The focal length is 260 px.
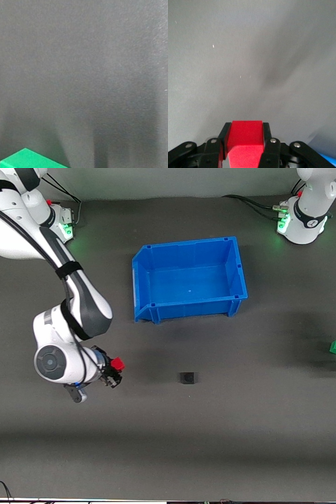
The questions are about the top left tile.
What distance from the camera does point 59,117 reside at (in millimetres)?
167

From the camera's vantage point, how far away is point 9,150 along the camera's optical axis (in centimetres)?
17.3

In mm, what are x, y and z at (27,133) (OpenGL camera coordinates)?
(-38, -33, -170)

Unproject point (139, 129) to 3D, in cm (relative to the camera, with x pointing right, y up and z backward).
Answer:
(3.2, -2.7, -15.8)

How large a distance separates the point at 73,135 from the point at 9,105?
0.05m

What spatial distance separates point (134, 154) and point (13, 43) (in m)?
0.10

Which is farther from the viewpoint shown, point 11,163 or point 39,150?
point 39,150

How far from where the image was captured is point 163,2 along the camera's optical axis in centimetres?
15.8

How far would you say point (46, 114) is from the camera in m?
0.17

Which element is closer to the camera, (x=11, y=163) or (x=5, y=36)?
(x=11, y=163)

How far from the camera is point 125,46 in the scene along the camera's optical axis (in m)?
0.16

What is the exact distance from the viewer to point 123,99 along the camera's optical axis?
0.525 feet

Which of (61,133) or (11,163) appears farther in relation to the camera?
(61,133)

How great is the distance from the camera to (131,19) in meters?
0.16

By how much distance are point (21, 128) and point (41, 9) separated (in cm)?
7.9

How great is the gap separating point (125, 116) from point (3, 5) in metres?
0.11

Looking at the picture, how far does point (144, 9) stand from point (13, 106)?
0.10 m

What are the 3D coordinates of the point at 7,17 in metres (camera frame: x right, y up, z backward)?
(-0.053, 0.045, -0.176)

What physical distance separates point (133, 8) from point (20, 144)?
0.364 ft

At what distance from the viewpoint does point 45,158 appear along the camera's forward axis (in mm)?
166

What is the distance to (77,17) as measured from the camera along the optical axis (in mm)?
167
